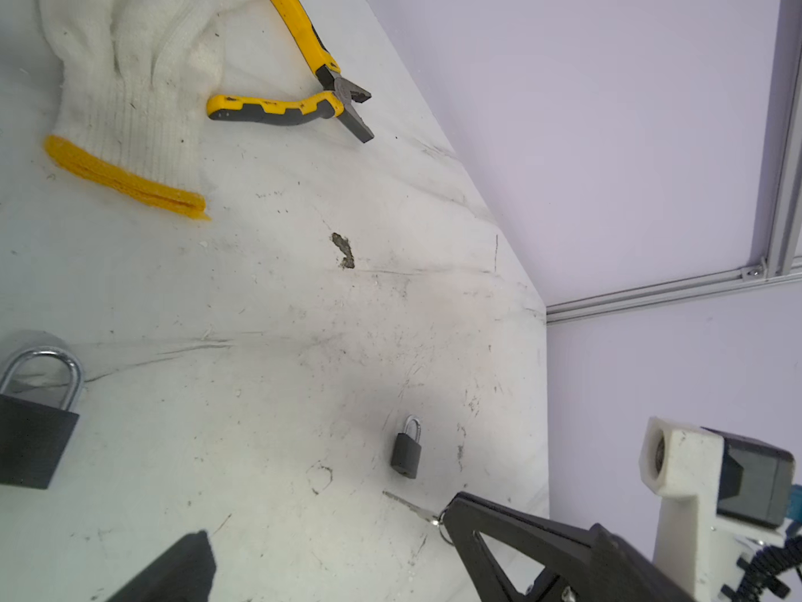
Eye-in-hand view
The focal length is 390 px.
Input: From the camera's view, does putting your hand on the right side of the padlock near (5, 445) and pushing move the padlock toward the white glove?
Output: no
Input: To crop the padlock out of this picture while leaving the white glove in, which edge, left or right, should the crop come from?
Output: left
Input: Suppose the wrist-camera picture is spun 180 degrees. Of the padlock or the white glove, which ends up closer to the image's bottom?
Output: the white glove
